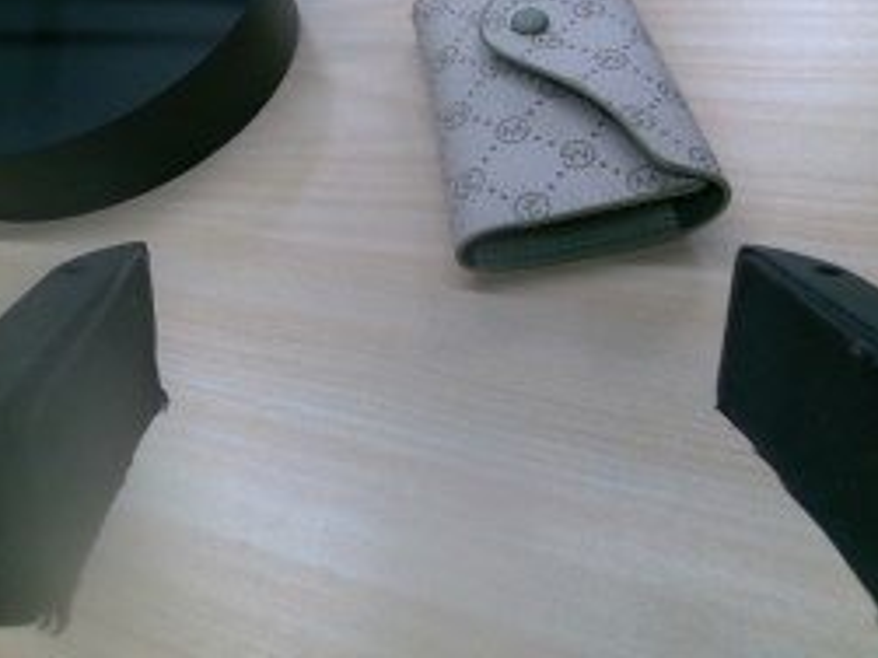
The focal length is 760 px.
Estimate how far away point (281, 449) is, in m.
0.176
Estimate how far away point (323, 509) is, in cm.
16.5
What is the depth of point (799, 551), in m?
0.141
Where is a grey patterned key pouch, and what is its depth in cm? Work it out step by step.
Pixel: (585, 176)
Endpoints: (439, 121), (670, 79)
Apparent span = sqrt((670 - 439)^2 + (121 - 79)^2) = 235 px
Physical span ≈ 5.9 cm
Depth = focal length * physical span / apparent span = 760 * 5.9 / 235 = 19.1 cm
